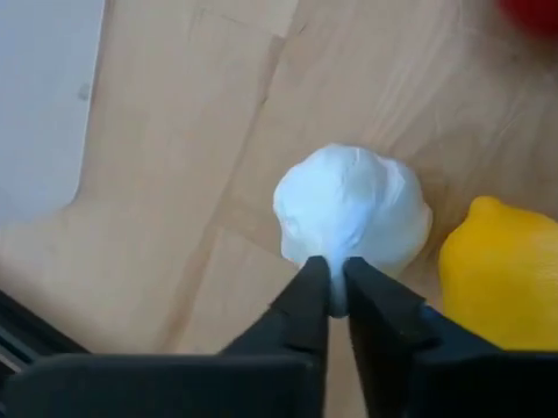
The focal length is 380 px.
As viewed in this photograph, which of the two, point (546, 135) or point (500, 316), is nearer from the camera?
point (500, 316)

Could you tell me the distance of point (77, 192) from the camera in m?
0.220

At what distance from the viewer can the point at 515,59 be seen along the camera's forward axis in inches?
5.27

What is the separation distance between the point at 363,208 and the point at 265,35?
96 millimetres

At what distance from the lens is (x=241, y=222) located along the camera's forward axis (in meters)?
0.185

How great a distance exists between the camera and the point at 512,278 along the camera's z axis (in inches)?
4.28

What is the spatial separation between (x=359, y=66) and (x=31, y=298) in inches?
9.62

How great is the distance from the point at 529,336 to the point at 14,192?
219 mm

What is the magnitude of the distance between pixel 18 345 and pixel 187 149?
0.169 m

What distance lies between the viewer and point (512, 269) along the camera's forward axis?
10.9 centimetres

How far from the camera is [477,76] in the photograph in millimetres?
139

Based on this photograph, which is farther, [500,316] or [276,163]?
[276,163]

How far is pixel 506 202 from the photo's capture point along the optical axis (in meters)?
0.142

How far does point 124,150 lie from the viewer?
0.203 m

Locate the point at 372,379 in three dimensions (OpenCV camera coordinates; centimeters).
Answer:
(1.9, 3.4, 7.4)

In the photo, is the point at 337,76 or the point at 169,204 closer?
the point at 337,76

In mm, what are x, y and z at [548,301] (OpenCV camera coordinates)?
(79, 27, 105)
